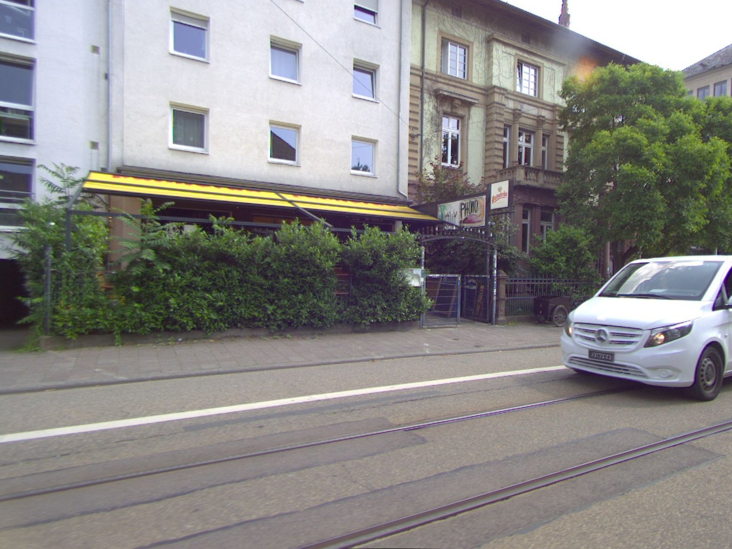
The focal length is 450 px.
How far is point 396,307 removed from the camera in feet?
38.2

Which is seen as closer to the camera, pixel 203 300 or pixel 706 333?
pixel 706 333

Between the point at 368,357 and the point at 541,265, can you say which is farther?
the point at 541,265

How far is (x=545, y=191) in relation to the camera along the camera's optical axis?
791 inches

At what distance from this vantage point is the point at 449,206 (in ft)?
50.3

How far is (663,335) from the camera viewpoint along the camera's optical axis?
581cm

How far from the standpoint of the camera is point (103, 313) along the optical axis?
8.90 metres

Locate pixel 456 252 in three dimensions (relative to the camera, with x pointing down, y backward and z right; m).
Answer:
(-0.72, -15.12, 3.10)

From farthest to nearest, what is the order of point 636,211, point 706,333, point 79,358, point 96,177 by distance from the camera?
point 636,211
point 96,177
point 79,358
point 706,333

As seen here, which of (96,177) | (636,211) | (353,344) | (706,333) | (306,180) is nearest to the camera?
(706,333)

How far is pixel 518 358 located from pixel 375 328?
4.17 meters

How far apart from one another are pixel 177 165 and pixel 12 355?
8371 millimetres

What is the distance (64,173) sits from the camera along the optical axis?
1357 cm

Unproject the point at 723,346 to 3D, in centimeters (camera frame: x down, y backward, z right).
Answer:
(92, -568, 474)

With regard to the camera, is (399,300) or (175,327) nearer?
(175,327)

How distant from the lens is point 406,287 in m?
11.9

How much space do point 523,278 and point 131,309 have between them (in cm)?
1227

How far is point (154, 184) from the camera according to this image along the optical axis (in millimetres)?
12269

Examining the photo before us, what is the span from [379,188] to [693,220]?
11424mm

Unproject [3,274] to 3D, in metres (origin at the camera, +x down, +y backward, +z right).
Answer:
(0.02, -19.63, -14.98)

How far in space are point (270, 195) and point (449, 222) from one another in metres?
5.98

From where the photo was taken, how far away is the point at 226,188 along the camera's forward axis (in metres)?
14.3

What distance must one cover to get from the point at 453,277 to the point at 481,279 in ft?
3.09
